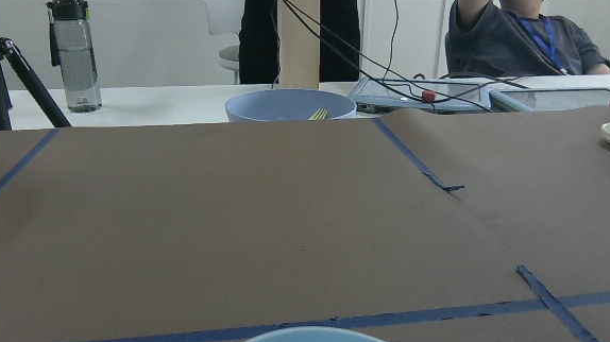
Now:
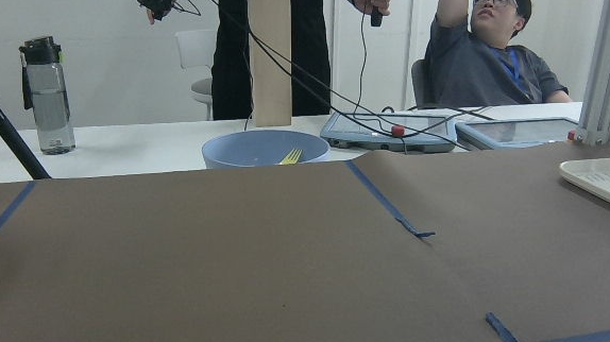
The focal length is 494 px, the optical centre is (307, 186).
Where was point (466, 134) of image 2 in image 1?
[499, 101]
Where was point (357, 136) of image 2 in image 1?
[386, 101]
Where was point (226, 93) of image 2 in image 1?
[253, 59]
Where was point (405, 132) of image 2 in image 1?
[436, 97]
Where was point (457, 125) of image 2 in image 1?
[491, 93]
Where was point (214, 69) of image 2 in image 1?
[241, 34]
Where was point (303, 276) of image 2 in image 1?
[323, 223]
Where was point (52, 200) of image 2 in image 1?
[73, 146]
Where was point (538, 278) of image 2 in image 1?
[574, 234]
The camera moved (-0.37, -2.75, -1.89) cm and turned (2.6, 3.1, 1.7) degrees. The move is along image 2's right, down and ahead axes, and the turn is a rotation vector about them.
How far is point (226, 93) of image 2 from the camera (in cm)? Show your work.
Same point in image 1: (253, 59)
Lens distortion: small
Corrected for the turn = (253, 59) rotated by (-2.6, -3.1, -1.7) degrees = (223, 84)
Shift in y = 84 - 93 = -9 px, too small to triangulate
Depth ~ 139.1 cm
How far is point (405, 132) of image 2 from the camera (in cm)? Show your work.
Same point in image 1: (436, 97)
Lens distortion: small
Corrected for the turn = (436, 97) rotated by (-2.6, -3.1, -1.7) degrees = (405, 118)
Shift in y = 118 - 132 = -14 px
Pixels from centre = 118 - 186 = -68 px
Depth = (focal length * move down - pixels from centre * move ahead) / shift = (494 * (-2.75) - (-68) * (-1.89)) / (-14) = (-1358.5 - 128.52) / (-14) = -1487.02 / (-14) = 106.2 cm
